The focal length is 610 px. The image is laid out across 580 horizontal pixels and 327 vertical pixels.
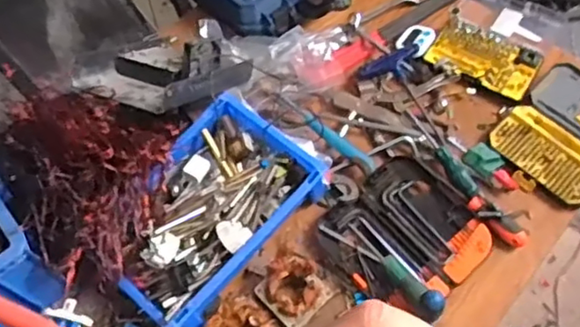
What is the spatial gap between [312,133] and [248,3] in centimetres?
26.2

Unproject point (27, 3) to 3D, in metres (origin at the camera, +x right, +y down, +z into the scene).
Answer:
(-0.561, -0.347, 1.390)

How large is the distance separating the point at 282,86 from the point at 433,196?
313 mm

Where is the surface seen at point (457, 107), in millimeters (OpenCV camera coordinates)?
(291, -98, 1029)

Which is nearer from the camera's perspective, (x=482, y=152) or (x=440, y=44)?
(x=482, y=152)

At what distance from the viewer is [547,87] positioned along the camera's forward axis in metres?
1.003

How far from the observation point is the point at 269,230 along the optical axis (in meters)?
0.896

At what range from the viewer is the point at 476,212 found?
909mm

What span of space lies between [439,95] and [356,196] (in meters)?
0.247

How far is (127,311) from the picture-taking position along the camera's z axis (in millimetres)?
918

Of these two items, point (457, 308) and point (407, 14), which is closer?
point (457, 308)

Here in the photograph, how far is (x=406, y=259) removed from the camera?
0.899 meters

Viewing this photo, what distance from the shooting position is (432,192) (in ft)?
3.092

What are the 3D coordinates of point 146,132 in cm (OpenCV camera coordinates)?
(-20.5, -4.6, 92.0)

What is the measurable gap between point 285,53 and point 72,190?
16.51 inches

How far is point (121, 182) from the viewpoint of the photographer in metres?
0.906

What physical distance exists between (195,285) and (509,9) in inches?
29.79

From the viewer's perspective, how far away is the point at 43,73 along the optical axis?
1.481 meters

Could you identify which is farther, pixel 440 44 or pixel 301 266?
pixel 440 44

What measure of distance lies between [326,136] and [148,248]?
318 mm

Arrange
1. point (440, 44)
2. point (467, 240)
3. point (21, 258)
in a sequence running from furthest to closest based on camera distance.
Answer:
point (440, 44)
point (467, 240)
point (21, 258)

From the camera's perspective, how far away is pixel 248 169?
3.083 ft

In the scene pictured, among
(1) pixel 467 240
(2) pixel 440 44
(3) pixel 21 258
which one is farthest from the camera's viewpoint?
(2) pixel 440 44
